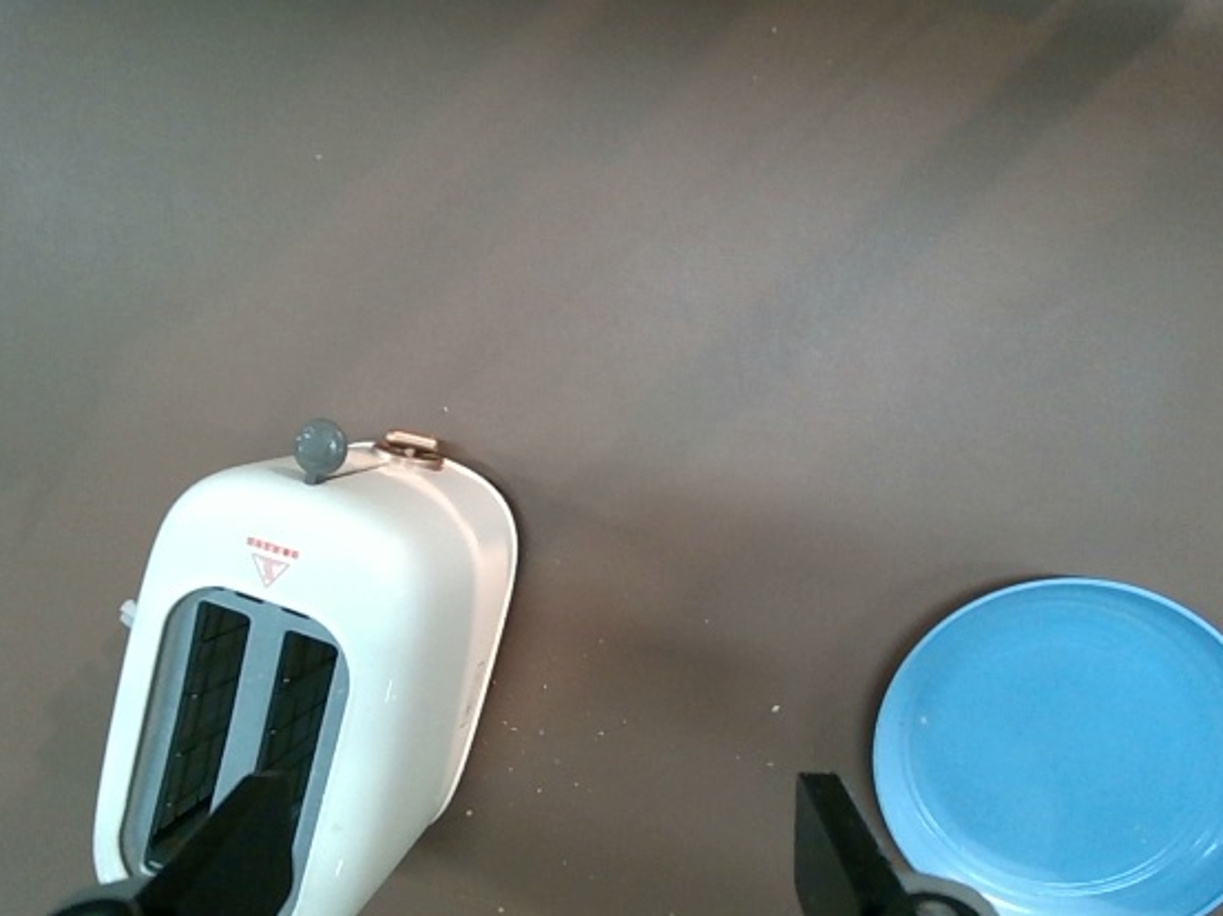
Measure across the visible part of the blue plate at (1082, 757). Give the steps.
True size: about 19.0 cm
Edges: (991, 899), (1182, 606)
Apparent size = sqrt((1182 - 991)^2 + (899 - 606)^2) = 350 px
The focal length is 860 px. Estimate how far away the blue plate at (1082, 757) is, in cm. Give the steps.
Distance = focal length * true size / apparent size = 860 * 19.0 / 350 = 46.7 cm
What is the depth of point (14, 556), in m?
0.569
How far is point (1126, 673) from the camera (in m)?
0.455
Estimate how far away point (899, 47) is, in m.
0.453
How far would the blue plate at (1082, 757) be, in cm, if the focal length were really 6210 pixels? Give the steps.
Distance = focal length * true size / apparent size = 6210 * 19.0 / 350 = 337.1 cm
